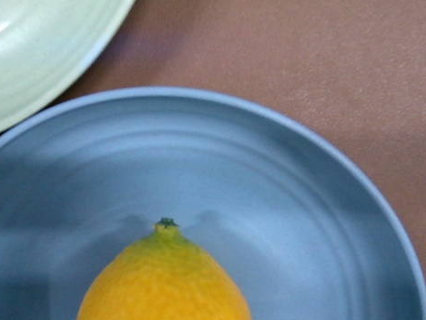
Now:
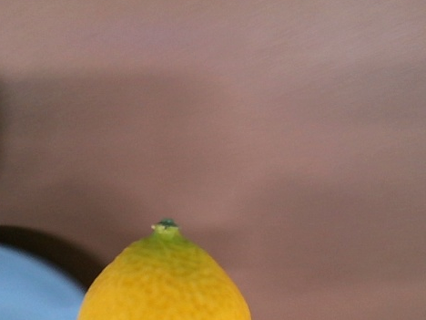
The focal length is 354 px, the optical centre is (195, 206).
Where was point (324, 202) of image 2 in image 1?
out of view
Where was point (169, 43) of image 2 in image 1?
out of view
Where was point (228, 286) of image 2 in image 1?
moved
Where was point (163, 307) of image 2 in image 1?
moved
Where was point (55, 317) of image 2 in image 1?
[310, 289]
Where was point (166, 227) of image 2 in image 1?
moved
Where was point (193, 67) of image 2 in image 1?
out of view
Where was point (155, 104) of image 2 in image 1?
out of view
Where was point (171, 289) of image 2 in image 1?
moved
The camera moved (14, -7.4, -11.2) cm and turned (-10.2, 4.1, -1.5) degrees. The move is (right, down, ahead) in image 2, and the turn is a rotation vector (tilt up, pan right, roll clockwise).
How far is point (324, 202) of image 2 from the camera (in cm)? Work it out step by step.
Same point in image 1: out of view, so can't triangulate
Estimated depth ≈ 23.7 cm
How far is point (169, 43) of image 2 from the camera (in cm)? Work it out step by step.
Same point in image 1: out of view, so can't triangulate
Estimated depth ≈ 20.2 cm
